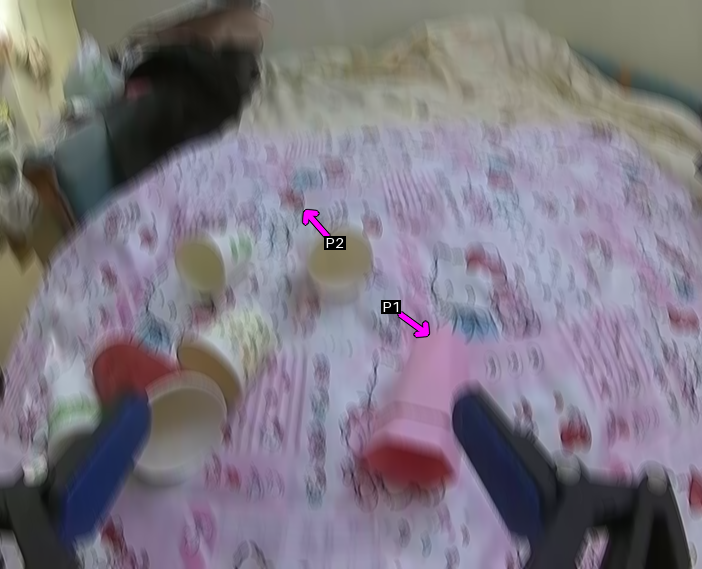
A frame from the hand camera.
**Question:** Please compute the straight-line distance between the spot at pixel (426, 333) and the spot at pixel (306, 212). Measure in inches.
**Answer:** Close to 11.7 inches.

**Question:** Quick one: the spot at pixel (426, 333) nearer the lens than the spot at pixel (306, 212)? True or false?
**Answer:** True

